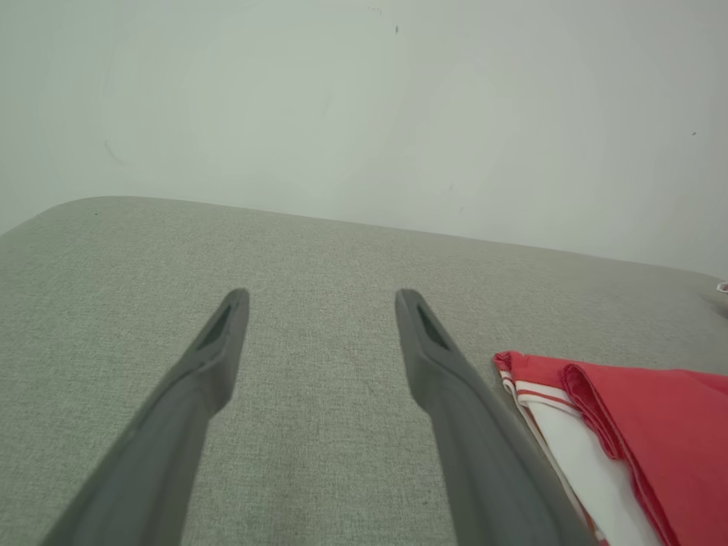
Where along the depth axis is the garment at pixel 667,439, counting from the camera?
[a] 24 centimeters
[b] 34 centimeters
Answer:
a
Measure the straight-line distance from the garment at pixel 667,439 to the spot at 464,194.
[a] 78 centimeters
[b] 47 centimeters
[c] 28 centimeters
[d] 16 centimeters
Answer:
b
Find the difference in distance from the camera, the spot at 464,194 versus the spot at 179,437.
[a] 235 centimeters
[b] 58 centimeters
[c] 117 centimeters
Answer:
b
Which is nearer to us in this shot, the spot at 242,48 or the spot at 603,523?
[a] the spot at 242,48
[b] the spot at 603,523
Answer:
b
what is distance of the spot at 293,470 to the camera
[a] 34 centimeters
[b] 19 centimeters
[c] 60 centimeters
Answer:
b
